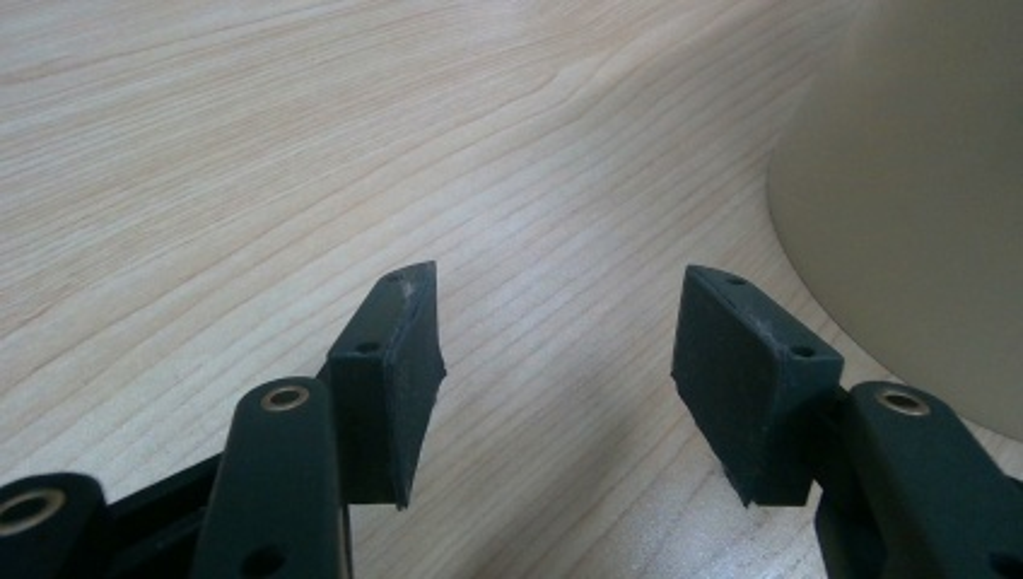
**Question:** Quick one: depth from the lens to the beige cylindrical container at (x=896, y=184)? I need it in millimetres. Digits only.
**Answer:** 116

